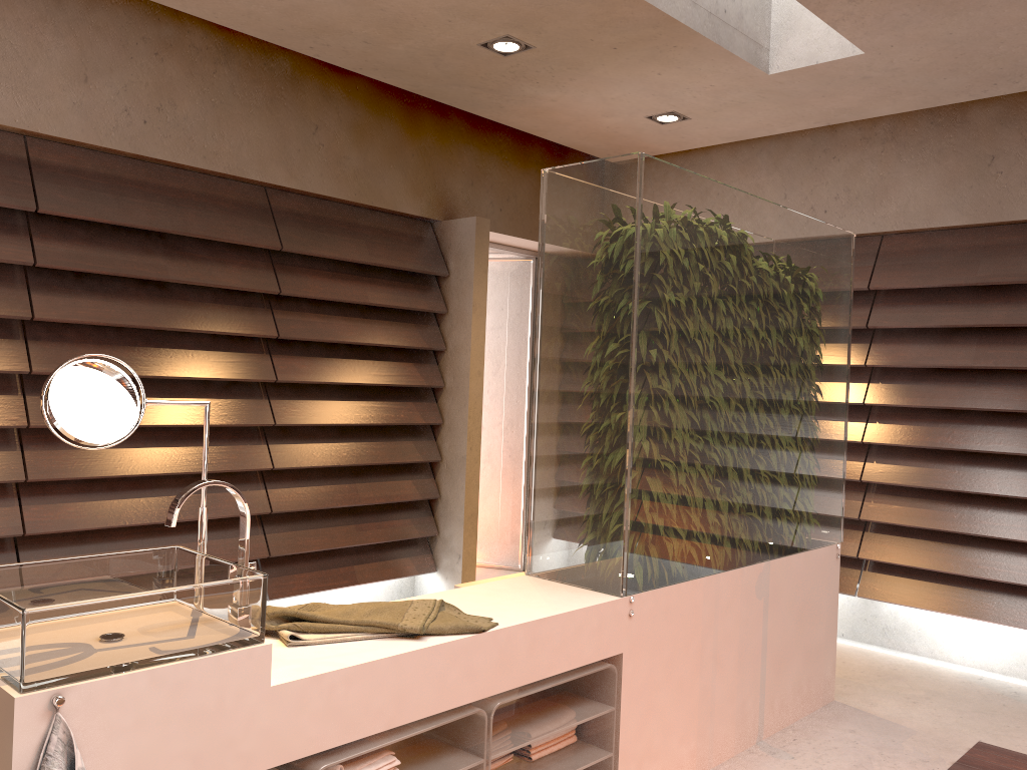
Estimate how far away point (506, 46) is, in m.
3.475
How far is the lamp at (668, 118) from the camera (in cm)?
434.1
